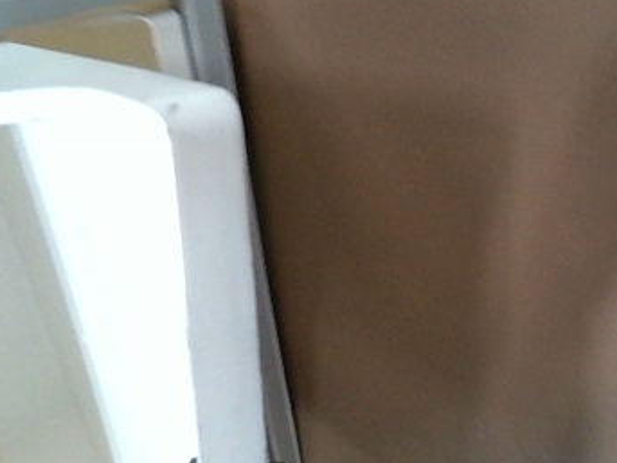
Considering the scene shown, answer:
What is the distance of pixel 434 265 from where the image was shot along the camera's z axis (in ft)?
0.691

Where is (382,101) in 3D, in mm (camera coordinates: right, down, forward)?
(22, -38, 209)

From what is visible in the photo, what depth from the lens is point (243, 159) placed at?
0.113 meters

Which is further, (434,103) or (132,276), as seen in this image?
(132,276)

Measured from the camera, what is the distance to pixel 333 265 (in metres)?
0.265

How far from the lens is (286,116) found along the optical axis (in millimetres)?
261

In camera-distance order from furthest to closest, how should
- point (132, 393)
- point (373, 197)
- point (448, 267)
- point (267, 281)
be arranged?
point (267, 281), point (132, 393), point (373, 197), point (448, 267)

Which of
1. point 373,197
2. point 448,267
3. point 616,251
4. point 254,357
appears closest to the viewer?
point 254,357

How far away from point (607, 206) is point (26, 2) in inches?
7.45

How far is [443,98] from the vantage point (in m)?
0.187

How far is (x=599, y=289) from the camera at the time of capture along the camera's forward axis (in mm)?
161

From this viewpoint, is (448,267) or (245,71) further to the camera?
(245,71)

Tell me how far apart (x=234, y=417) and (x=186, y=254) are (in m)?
0.031

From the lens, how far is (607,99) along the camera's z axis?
0.146 m

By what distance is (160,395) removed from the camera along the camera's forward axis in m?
0.220

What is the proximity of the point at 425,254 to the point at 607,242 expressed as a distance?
6.6cm

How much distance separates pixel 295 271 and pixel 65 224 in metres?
0.096

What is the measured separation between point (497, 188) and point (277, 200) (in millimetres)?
124

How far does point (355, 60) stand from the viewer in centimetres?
21.4

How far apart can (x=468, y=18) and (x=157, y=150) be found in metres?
0.093

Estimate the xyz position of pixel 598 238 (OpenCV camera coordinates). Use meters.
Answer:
(0.065, 0.002, 0.158)

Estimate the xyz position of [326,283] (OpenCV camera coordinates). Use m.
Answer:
(0.007, 0.021, 0.274)

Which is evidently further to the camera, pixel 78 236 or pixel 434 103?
pixel 78 236
